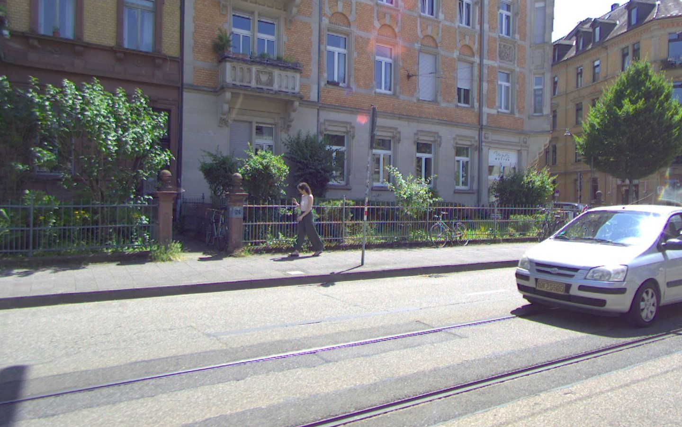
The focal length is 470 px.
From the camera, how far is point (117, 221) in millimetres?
11406

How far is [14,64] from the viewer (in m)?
13.6

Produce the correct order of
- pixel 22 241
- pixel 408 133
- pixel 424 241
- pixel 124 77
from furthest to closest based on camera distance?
1. pixel 408 133
2. pixel 124 77
3. pixel 424 241
4. pixel 22 241

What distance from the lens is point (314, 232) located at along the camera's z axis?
37.9 feet

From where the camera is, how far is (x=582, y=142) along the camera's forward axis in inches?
1063

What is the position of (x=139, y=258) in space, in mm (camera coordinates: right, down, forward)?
(-4060, 872, 9412)

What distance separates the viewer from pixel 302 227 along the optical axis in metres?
11.5

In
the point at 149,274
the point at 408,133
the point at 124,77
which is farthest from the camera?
the point at 408,133

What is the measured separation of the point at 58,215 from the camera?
9.36 m

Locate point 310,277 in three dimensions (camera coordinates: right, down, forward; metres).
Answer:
(-0.60, 1.20, 9.24)

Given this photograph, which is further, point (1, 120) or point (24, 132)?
point (24, 132)

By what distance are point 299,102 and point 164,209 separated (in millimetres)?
9430

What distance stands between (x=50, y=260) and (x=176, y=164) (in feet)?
24.6

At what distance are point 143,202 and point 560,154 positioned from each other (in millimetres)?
45863

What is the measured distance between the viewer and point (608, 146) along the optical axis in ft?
83.8

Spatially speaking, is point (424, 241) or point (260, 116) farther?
point (260, 116)

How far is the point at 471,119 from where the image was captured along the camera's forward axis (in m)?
23.5

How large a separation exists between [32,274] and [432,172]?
1781 centimetres

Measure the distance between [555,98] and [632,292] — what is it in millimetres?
48349

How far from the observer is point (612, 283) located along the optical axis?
620 centimetres

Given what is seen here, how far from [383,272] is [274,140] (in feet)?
31.2

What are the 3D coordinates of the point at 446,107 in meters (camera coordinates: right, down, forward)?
(5.13, -4.94, 22.63)

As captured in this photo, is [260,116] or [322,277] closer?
[322,277]
